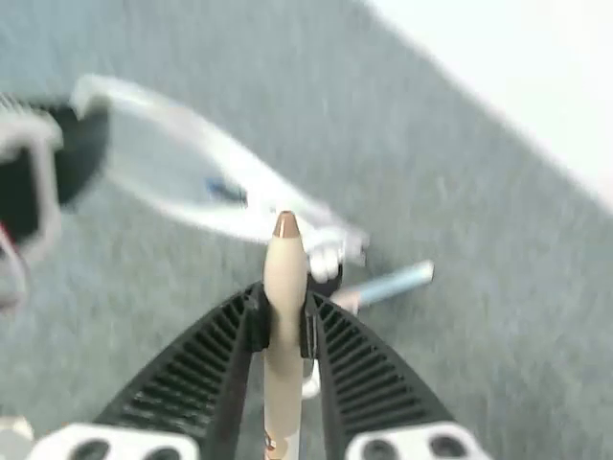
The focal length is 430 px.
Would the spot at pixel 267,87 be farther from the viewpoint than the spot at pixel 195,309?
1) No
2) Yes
2) Yes
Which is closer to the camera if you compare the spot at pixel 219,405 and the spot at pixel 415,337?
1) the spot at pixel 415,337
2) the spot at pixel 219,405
2) the spot at pixel 219,405
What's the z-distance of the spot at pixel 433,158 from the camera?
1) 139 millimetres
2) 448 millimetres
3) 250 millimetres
2) 448 millimetres
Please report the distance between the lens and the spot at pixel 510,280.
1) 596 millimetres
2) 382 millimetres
2) 382 millimetres
